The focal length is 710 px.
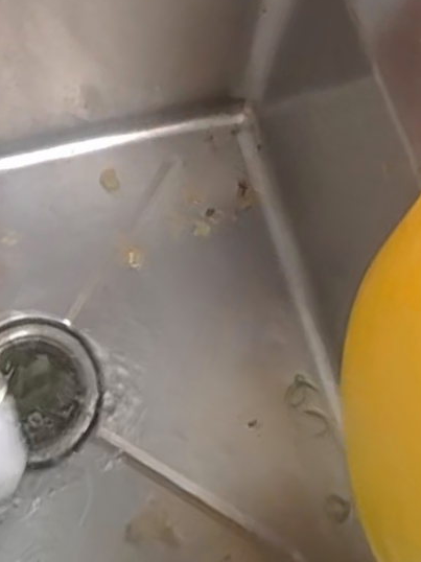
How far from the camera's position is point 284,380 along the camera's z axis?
0.596 metres

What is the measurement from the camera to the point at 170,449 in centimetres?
56.6

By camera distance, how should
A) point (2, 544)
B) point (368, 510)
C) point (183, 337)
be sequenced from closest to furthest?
1. point (368, 510)
2. point (2, 544)
3. point (183, 337)

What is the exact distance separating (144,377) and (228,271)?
0.371 feet

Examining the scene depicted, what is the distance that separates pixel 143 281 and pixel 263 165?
14.9cm

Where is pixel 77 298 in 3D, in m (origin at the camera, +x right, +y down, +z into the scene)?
(-0.113, 0.014, 0.600)

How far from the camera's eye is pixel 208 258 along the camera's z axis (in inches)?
24.19

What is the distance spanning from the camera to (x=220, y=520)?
562mm

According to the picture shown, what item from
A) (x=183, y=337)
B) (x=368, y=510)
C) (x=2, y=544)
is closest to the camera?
(x=368, y=510)

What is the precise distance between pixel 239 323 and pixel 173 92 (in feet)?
0.666

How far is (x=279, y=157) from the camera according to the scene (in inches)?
25.04

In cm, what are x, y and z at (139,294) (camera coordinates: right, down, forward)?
(-6.1, 1.0, 60.3)

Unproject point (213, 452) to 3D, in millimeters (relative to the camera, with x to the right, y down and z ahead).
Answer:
(1, 131, 571)

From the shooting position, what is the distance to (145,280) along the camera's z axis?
23.87 inches

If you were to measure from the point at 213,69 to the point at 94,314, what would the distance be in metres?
0.228

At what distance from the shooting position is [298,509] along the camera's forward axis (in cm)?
57.1

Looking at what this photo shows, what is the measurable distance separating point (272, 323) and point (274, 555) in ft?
0.561

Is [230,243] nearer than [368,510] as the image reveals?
No

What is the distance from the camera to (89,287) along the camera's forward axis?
0.602 m

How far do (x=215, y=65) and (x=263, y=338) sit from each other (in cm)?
22.8

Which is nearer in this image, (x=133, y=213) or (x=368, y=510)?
(x=368, y=510)

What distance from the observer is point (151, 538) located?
55.2cm

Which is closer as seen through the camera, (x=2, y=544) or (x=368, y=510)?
(x=368, y=510)
